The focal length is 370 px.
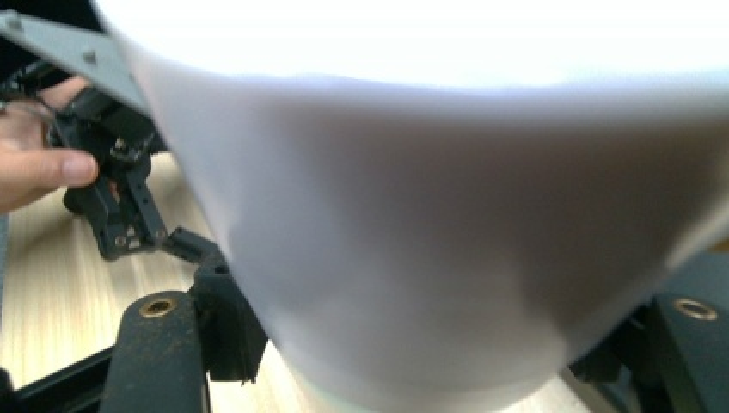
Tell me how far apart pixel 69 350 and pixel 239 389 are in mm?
109

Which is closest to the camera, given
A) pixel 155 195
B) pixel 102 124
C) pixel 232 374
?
pixel 232 374

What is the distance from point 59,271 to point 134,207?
0.288 ft

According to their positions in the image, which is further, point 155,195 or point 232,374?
point 155,195

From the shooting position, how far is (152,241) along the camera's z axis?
8.78 inches

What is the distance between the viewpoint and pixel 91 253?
0.264 m

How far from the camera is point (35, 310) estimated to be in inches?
9.27

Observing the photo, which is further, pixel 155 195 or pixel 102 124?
pixel 155 195

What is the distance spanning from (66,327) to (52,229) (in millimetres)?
93

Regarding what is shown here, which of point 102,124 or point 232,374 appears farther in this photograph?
point 102,124

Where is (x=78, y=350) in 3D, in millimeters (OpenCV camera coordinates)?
(-168, 84, 218)

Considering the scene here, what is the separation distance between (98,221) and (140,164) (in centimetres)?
4.2

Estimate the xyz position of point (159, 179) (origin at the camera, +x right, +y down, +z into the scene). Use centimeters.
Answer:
(-17.1, -2.3, 31.1)

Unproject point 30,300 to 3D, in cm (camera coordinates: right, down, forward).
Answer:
(-21.6, 6.0, 24.0)

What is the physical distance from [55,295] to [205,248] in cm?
10.6

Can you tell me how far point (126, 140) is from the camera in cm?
22.3

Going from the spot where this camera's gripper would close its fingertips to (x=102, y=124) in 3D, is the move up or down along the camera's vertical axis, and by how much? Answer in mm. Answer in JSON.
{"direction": "up", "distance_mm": 56}

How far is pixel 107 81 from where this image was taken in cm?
18.5

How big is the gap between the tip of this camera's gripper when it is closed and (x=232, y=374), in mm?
57

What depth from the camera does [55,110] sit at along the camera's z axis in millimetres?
218

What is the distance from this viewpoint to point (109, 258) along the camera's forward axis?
0.217 m

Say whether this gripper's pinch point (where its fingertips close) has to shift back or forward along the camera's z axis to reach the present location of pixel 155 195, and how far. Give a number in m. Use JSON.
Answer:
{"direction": "forward", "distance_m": 0.187}

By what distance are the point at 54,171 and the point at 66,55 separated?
0.061 metres

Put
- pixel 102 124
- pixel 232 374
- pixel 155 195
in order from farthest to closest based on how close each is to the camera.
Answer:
pixel 155 195 → pixel 102 124 → pixel 232 374

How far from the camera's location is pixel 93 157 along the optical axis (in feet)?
0.703

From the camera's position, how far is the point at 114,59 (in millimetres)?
188
